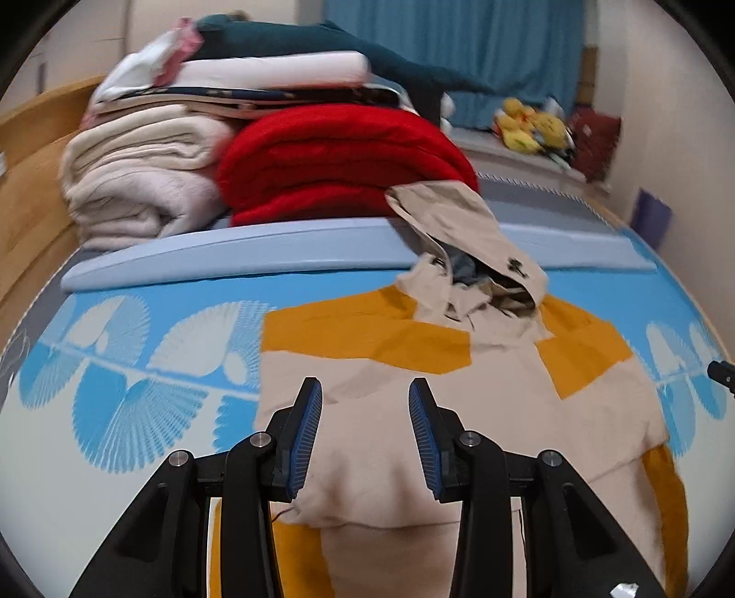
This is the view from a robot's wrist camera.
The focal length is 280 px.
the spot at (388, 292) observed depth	40.0 centimeters
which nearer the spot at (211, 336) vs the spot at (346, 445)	The spot at (346, 445)
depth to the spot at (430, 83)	52.6 centimeters
